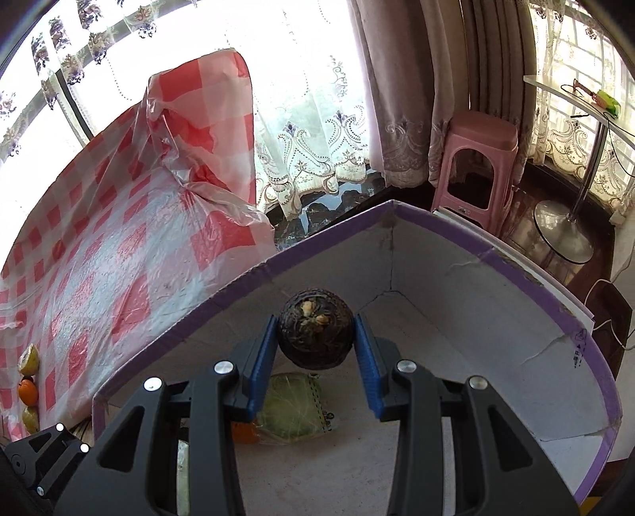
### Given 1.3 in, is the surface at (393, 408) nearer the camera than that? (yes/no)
no

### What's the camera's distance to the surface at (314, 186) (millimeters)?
Maybe 1064 mm.

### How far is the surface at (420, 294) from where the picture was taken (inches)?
Somewhere near 8.2 in.

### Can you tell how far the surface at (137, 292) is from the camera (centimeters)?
It's 18.0 cm away.

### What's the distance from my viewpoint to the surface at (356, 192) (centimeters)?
Approximately 113.7 cm.

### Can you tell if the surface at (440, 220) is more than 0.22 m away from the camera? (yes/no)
no

